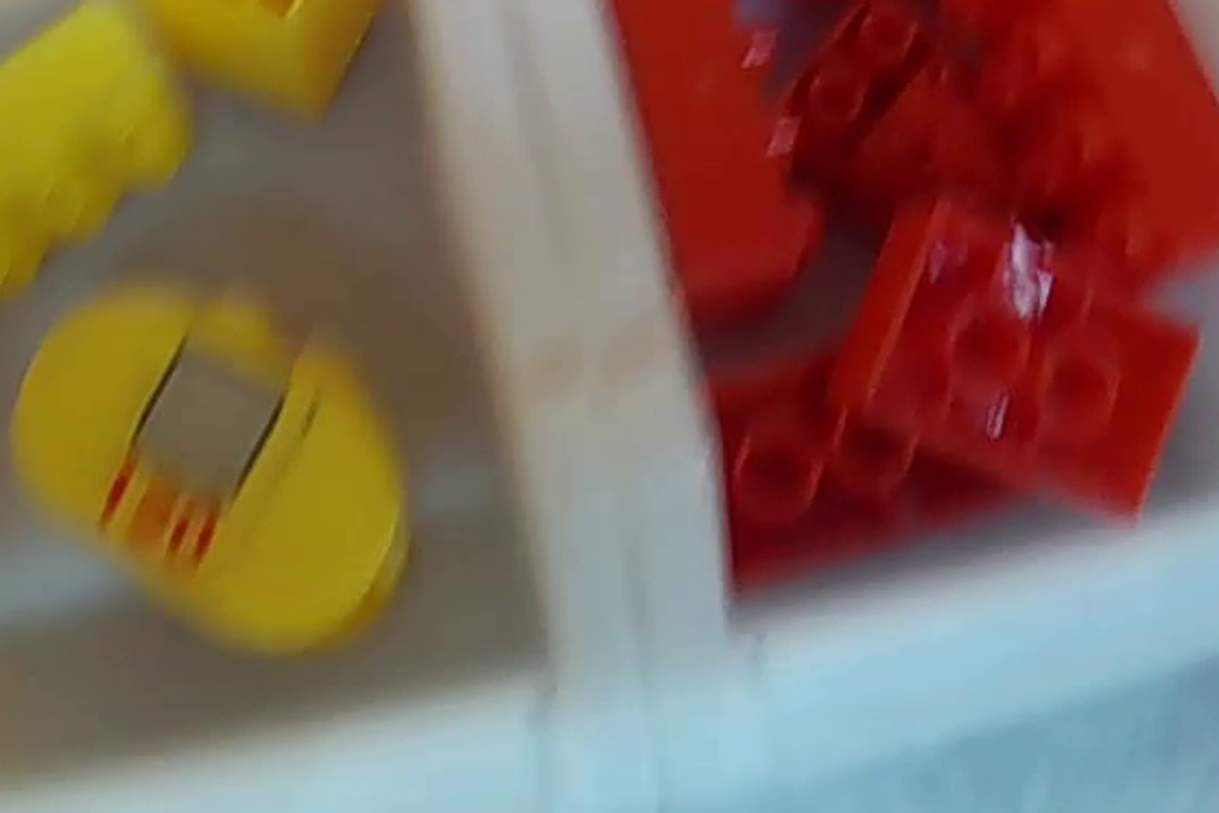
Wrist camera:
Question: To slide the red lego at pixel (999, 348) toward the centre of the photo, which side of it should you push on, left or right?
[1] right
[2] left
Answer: [1] right

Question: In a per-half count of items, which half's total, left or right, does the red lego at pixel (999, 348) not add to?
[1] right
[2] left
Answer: [2] left

